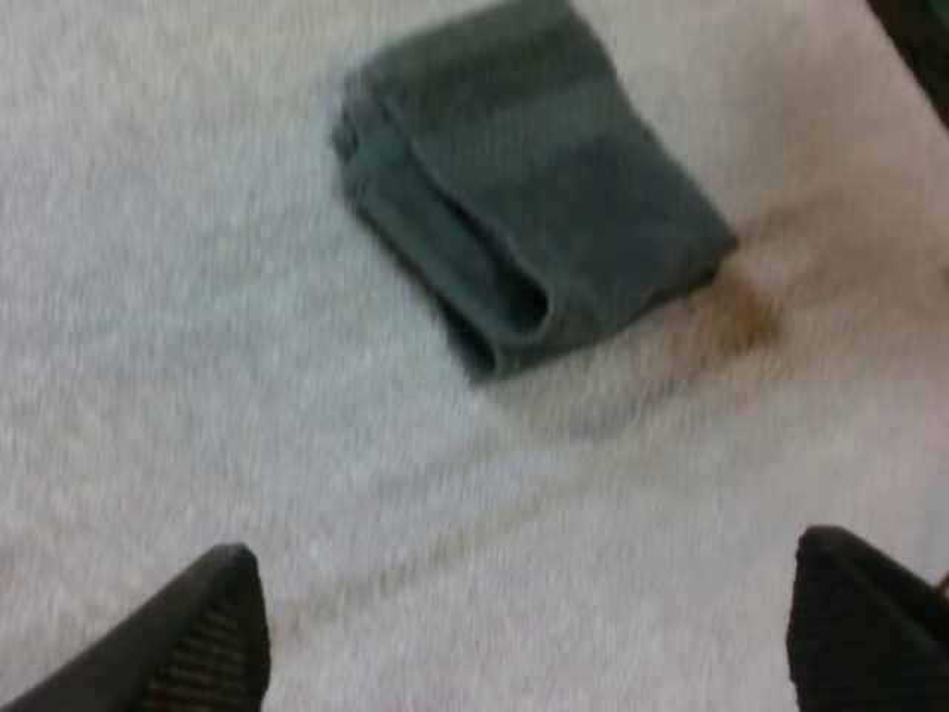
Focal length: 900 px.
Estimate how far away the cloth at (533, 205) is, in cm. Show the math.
Actual size ~ 15.7 cm
Opposite edges: (416, 37), (619, 328)
Apparent size = sqrt((619 - 416)**2 + (328 - 37)**2) = 355 px
Distance = focal length * actual size / apparent size = 900 * 15.7 / 355 = 39.8 cm
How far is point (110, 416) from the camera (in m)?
0.304
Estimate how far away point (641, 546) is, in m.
0.377
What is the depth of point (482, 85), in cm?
40.3
